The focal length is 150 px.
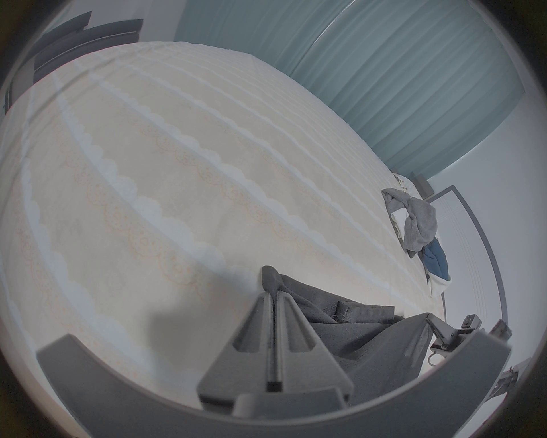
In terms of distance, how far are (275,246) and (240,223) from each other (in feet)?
0.119

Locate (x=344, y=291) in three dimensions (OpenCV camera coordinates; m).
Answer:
(0.083, 0.083, 0.149)

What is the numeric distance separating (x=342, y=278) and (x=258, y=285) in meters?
0.106

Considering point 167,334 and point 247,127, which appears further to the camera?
point 247,127

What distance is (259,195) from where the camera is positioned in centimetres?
14.7

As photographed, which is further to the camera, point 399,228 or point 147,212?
point 399,228

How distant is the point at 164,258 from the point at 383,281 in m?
0.296

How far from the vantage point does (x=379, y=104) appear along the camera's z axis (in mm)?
854

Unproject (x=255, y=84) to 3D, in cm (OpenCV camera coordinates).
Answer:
(-4.7, -36.7, 31.5)

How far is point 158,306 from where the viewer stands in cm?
6.6

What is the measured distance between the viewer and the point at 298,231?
0.498 ft

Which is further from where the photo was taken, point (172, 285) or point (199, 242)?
point (199, 242)

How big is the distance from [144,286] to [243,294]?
6.6 cm

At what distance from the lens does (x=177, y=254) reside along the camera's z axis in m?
0.087

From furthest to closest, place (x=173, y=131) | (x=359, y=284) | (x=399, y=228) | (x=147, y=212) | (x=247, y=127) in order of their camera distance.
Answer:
1. (x=399, y=228)
2. (x=247, y=127)
3. (x=359, y=284)
4. (x=173, y=131)
5. (x=147, y=212)

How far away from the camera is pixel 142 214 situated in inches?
3.30

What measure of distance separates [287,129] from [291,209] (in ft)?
0.621

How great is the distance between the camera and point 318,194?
0.669 feet

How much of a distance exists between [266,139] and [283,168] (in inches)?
2.27

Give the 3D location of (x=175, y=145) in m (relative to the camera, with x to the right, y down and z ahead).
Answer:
(-0.096, -0.073, 0.121)

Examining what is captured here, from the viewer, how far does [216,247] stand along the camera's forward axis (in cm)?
10.3

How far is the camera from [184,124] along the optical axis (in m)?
0.137

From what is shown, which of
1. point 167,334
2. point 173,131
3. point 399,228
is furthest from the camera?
point 399,228
